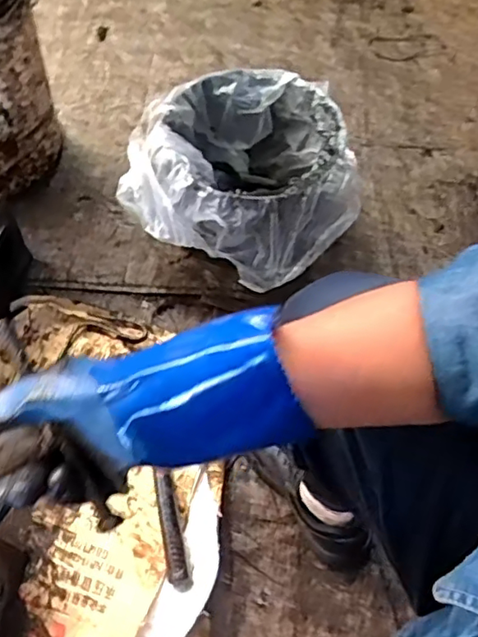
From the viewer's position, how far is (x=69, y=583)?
2.348 feet

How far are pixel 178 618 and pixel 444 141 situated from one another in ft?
2.811

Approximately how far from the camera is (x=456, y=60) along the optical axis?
3.596 ft

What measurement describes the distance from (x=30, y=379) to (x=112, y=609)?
0.500 metres

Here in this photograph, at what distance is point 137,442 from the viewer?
0.332 m

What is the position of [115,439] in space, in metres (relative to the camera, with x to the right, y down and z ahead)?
(-0.077, 0.074, 0.331)

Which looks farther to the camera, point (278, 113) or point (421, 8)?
point (421, 8)

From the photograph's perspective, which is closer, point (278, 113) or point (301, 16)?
point (278, 113)

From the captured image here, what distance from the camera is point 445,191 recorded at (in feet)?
3.364

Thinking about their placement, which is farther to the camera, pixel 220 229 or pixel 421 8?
pixel 421 8

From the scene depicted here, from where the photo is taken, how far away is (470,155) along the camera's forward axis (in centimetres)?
103.8

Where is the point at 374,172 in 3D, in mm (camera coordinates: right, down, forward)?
(210, -235, 1035)

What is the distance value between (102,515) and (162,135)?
640 millimetres

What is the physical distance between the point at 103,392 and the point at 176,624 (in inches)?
20.06

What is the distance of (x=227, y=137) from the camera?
98.2cm

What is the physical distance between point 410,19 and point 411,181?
31.1 cm

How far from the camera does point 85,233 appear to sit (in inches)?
38.73

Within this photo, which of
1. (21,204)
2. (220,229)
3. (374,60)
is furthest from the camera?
(374,60)

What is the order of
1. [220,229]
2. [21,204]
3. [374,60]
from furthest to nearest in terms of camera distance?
1. [374,60]
2. [21,204]
3. [220,229]

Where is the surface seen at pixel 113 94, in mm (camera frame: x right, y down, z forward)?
(-255, -427, 1128)

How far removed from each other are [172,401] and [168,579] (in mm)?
506

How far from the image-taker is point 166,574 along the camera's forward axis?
736mm

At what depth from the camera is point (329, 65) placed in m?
1.102
